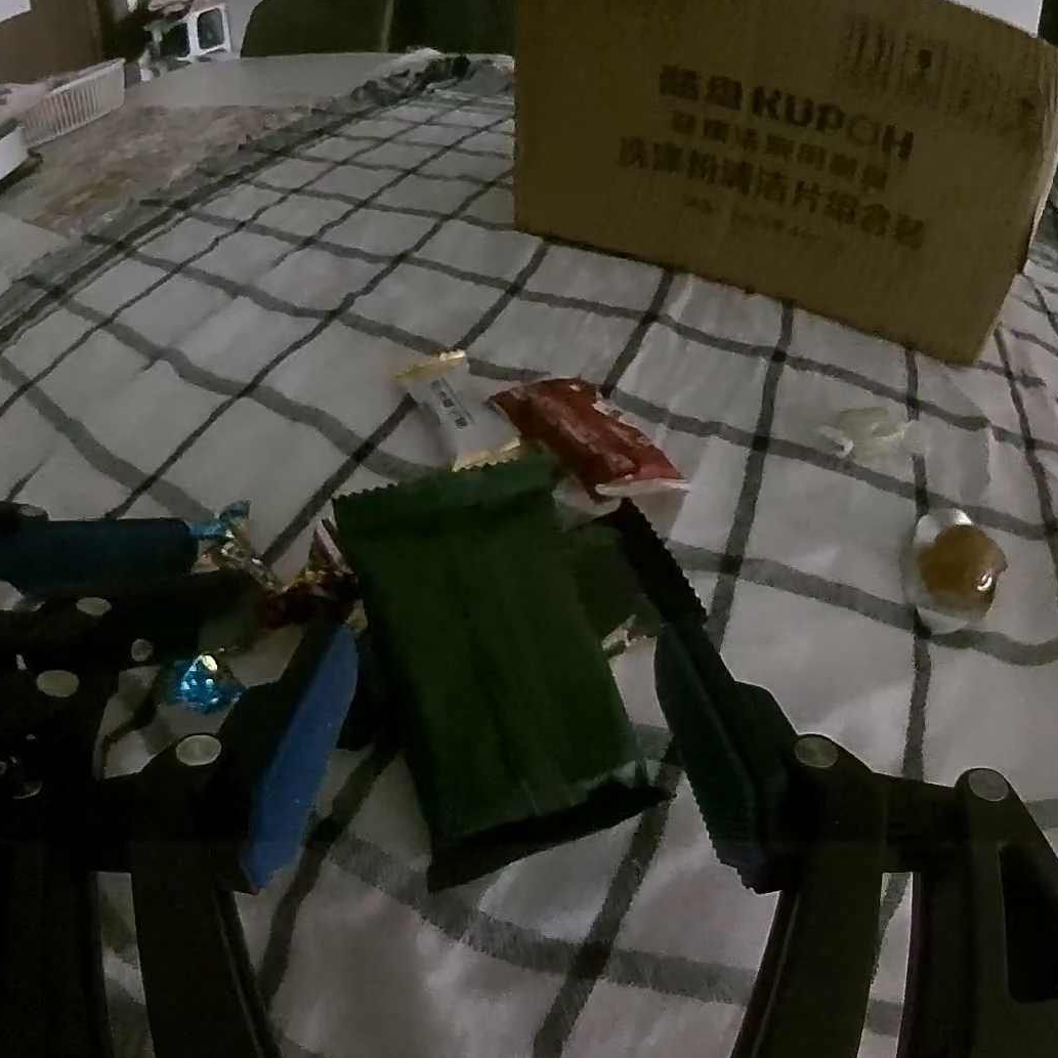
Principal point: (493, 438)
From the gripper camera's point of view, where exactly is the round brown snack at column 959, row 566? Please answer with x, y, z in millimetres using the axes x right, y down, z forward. (131, 32, 146)
